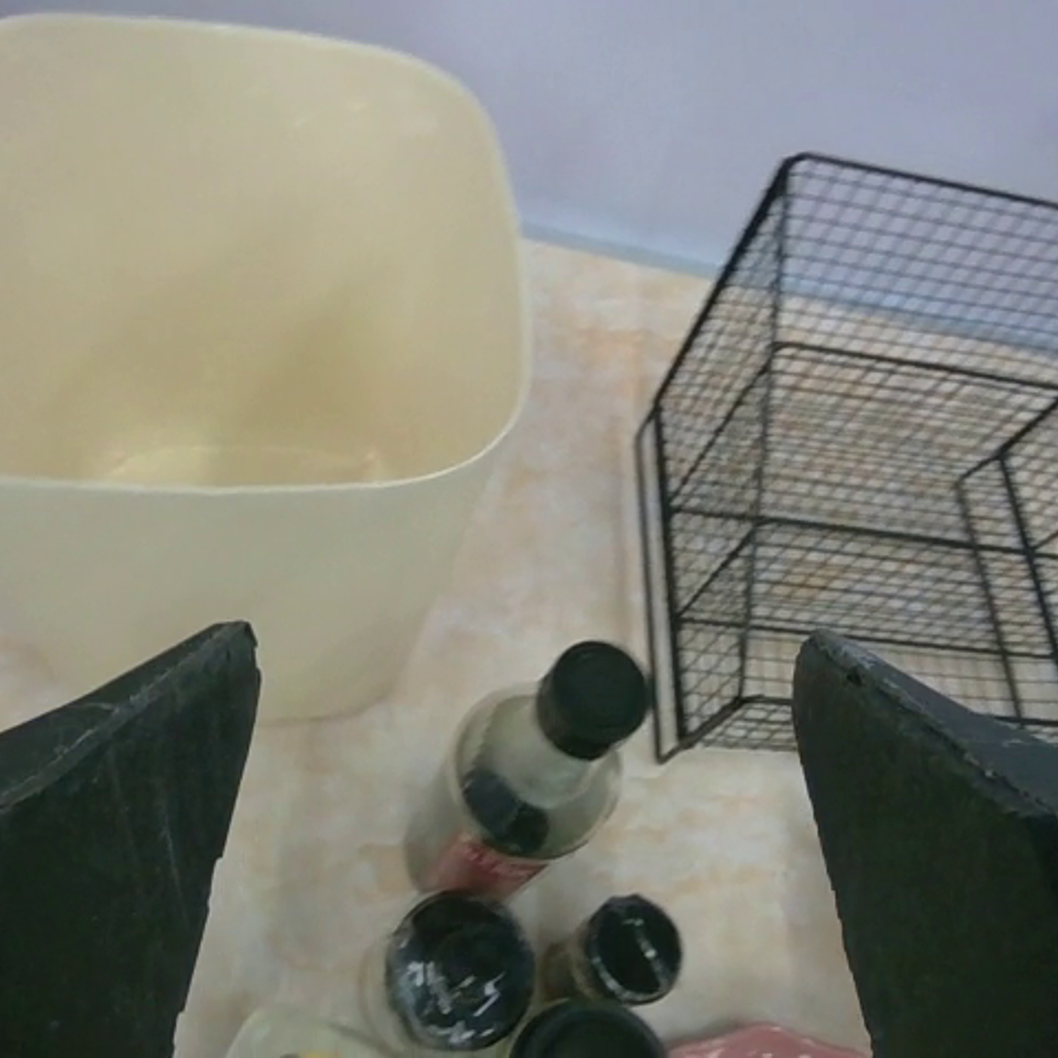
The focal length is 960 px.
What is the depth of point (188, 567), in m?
0.307
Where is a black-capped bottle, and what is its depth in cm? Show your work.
Position in the image: (523, 799)
Opposite edges: (456, 736), (609, 814)
Size in the image = √((609 − 456)² + (814 − 736)²) = 172 px
Actual size ≈ 6.3 cm
Distance from the camera = focal length × actual size / size in the image = 960 × 6.3 / 172 = 35.2 cm
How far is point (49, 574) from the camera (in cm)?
31.2
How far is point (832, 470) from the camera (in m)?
0.670
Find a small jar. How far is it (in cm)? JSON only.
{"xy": [450, 968], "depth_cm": 35.3}
